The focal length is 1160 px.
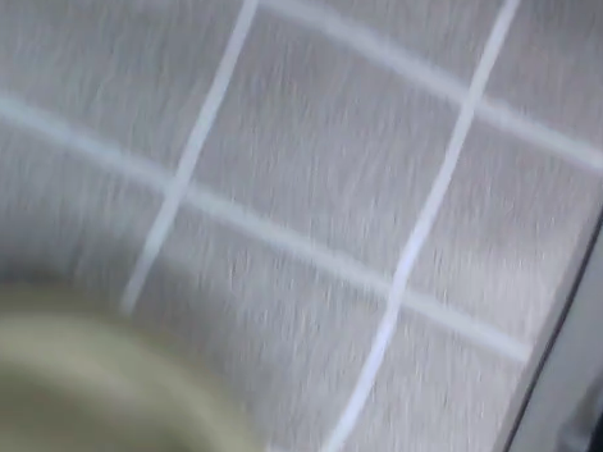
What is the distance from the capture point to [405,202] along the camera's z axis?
23.4 centimetres

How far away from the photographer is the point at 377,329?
23.3cm

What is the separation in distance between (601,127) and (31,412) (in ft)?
0.418

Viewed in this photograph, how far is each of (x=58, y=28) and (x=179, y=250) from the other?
48mm

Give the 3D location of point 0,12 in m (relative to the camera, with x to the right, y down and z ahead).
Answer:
(-0.057, -0.041, 0.218)

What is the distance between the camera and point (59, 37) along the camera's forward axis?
22.0 centimetres

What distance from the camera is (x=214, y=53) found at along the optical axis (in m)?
0.225

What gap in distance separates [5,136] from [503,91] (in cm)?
9.8

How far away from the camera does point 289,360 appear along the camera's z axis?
0.228 metres

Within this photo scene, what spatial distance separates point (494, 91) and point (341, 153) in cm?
3.3

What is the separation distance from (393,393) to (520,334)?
2.8 cm

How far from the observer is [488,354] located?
0.240 metres

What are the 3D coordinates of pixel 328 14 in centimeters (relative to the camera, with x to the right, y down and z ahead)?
(0.5, -4.0, 23.0)

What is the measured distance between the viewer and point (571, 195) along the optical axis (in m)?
0.244

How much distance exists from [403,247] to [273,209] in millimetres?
27

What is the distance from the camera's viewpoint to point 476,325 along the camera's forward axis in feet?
0.784

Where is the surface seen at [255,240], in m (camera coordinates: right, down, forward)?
(-0.009, 0.003, 0.226)

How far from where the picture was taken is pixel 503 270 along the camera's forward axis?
0.240 m
